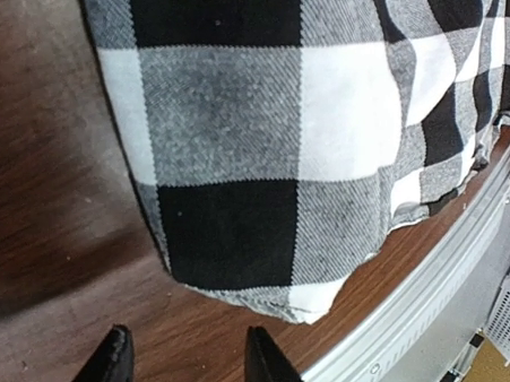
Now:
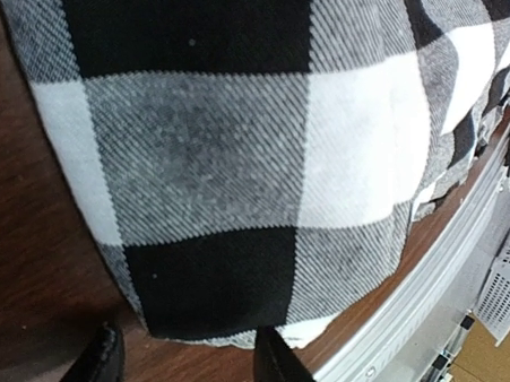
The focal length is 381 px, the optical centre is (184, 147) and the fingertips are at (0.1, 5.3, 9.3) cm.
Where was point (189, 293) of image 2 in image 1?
[208, 234]
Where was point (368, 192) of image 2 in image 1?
[354, 149]
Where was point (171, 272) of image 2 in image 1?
[193, 212]
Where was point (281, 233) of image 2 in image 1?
[284, 185]
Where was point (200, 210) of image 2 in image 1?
[220, 161]
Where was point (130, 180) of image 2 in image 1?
[167, 130]
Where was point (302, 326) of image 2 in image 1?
[307, 291]
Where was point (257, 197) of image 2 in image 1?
[264, 147]
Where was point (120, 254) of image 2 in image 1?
[154, 193]
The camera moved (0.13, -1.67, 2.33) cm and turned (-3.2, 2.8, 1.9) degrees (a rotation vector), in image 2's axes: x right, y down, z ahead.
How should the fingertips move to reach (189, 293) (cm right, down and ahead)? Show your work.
Match in image 1: (208, 234)
Lens distortion: small
With the camera's turn undone = (208, 234) rotated by (3.2, -2.8, -1.9) degrees = (192, 211)
Disparity in y = 211 - 293 = -82 px
Pixels from centre = 211 - 147 = 64 px
Depth = (focal length × move down - pixels from centre × move ahead) / disparity = (381 × (-1.67) - 64 × 2.33) / (-82) = (-636.27 - 149.12) / (-82) = -785.39 / (-82) = 9.6 cm
Right of the camera ≈ 0.1 cm
Down from the camera ≈ 3.9 cm
Offset = (right, down, depth) - fingertips = (0.1, 3.9, 9.6) - (0.1, 5.3, 9.3) = (0.0, -1.4, 0.3) cm
If I closed now, would that point be between the fingertips? maybe
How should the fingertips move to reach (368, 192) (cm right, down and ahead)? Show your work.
Match in image 1: (354, 149)
Lens distortion: too large to triangulate
Depth ≈ 7.6 cm
Right of the camera ≈ 4.0 cm
Down from the camera ≈ 1.0 cm
Offset = (right, down, depth) - fingertips = (4.0, 1.0, 7.6) - (0.1, 5.3, 9.3) = (3.9, -4.3, -1.7) cm
If I closed now, would that point be between the fingertips? no
